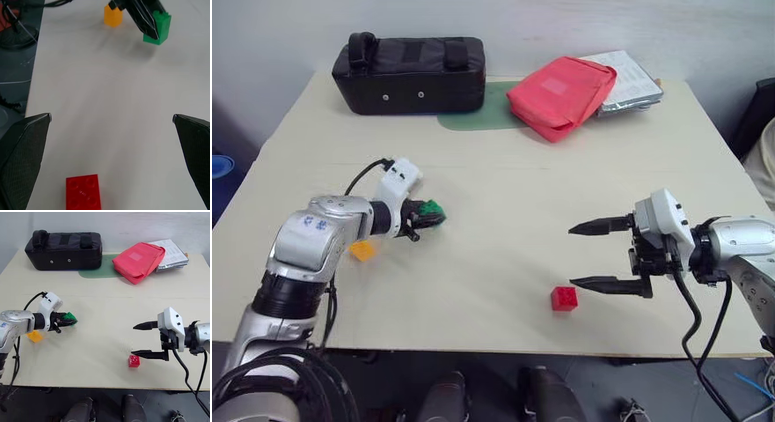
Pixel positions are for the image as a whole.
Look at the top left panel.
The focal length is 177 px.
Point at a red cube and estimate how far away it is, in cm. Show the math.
Position in the image: (82, 194)
Edges: (65, 194), (100, 194)
Size in pixels = 100 - 65 = 35 px
Real size ≈ 3.1 cm
Depth = focal length · real size / size in pixels = 177 · 3.1 / 35 = 15.7 cm
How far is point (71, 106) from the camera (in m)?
0.260
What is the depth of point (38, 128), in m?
0.084
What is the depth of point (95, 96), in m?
0.271
